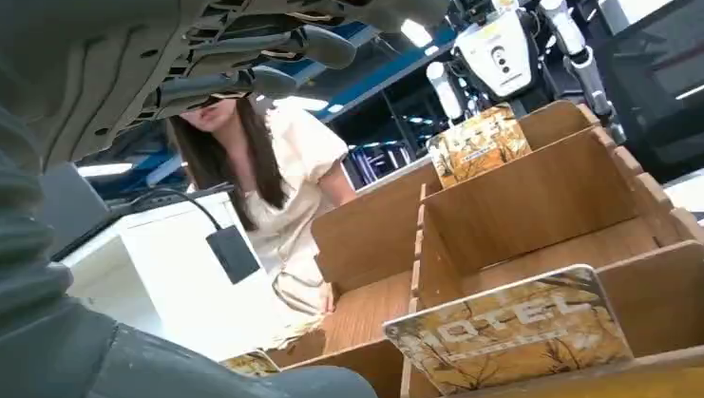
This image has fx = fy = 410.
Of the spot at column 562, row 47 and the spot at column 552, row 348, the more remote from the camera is the spot at column 562, row 47.
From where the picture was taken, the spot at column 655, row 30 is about 122.3cm away.
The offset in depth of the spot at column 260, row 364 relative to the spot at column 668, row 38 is -106.0cm.
